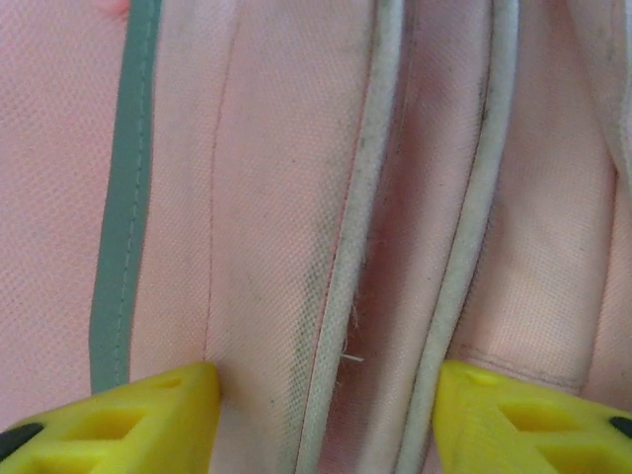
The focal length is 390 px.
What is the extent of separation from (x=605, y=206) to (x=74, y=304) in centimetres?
13.4

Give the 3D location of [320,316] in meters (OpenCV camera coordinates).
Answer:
(0.001, 0.017, 0.080)

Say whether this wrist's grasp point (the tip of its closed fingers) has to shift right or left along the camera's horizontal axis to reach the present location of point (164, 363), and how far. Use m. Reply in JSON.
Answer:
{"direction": "left", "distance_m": 0.039}

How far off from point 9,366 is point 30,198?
48mm

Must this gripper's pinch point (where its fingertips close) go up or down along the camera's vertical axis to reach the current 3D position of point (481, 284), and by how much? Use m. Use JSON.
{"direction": "up", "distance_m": 0.023}

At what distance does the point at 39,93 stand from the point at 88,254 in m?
0.042

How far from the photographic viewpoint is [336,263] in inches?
3.08

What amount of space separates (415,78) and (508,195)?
0.109 ft

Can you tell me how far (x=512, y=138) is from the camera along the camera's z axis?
0.287 feet

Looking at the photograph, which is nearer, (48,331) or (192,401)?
(192,401)

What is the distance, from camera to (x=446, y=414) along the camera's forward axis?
0.257ft

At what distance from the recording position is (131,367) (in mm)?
96

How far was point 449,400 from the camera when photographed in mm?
77

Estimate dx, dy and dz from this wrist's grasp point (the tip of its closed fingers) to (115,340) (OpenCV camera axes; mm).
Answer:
(-53, -8, 4)

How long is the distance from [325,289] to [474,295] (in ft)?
0.123

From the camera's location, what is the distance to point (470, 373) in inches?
3.17

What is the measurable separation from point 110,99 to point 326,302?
7.4 centimetres

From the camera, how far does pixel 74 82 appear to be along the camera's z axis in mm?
96

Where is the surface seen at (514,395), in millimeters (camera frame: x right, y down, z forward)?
(37, 30, 71)

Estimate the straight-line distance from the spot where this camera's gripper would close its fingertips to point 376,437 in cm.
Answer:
2.1

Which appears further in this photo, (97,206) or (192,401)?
(97,206)

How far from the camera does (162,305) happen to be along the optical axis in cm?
9.6

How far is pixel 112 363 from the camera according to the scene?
0.320 ft

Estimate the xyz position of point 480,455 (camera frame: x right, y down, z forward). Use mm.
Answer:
(27, 36, 63)
